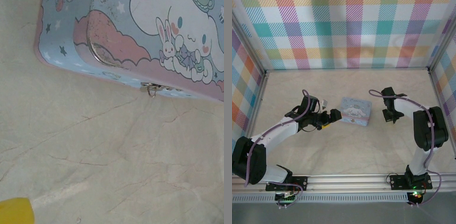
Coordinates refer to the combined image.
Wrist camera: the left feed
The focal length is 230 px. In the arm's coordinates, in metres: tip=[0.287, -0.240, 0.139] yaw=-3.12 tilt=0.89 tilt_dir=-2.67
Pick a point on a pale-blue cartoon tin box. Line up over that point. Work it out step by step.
Pale-blue cartoon tin box: pixel (140, 31)
Going straight down, the gripper lands at: (27, 157)
Gap right in the image ≈ 0.039 m
Gap up in the image ≈ 0.083 m
Image right, in the arm's axes = (cos(yaw), sin(yaw)) = (cos(-3.12), sin(-3.12)) = (-1.000, -0.022)
Image up, in the arm's axes = (-sin(yaw), cos(yaw)) = (0.022, -1.000)
Move = gap right × image right + gap up × image up = 0.039 × (-1.000, -0.022) + 0.083 × (0.022, -1.000) = (-0.037, -0.084) m
New position = tip + move = (0.287, -0.240) + (-0.037, -0.084) = (0.250, -0.324) m
Length of the move = √((-0.037)² + (-0.084)²) = 0.092 m
Lined up to begin with (within 0.02 m)? 0.092 ≥ 0.02, so no
